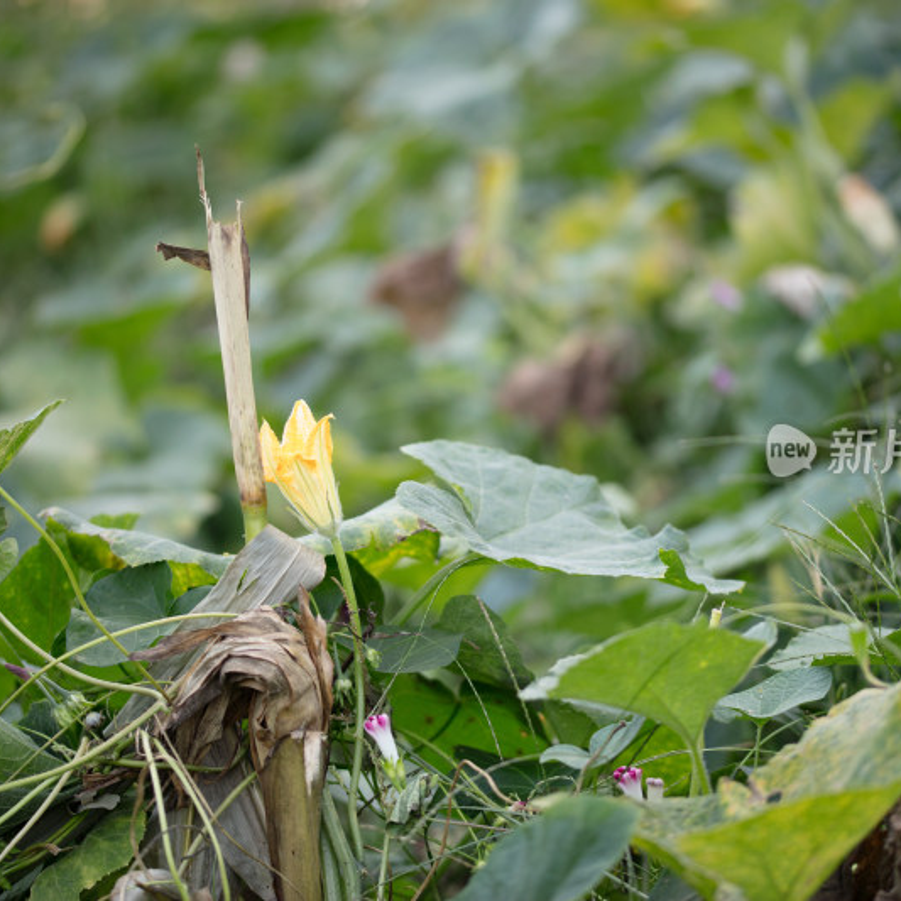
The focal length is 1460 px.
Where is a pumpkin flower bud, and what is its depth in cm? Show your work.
Position in the image: (305, 469)
Edges: (291, 408), (327, 536)
Size in pixels = sqrt((327 - 291)^2 + (536 - 408)^2) = 133 px
Actual size ≈ 8.2 cm
Distance from the camera = focal length * actual size / size in pixels = 1460 * 8.2 / 133 = 90.0 cm
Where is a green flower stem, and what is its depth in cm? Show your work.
Position in the image: (357, 690)
Edges: (333, 535), (360, 859)
Size in pixels = sqrt((360 - 333)^2 + (859 - 535)^2) = 325 px
Actual size ≈ 20.1 cm
Distance from the camera = focal length * actual size / size in pixels = 1460 * 20.1 / 325 = 90.3 cm
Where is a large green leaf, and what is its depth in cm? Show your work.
Position in the image: (541, 516)
Edges: (403, 448), (741, 584)
Size in pixels = sqrt((741 - 403)^2 + (584 - 448)^2) = 364 px
Actual size ≈ 25.7 cm
Distance from the camera = focal length * actual size / size in pixels = 1460 * 25.7 / 364 = 103.1 cm
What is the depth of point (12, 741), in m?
0.92
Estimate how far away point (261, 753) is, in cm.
86.6
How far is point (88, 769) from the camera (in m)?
0.89
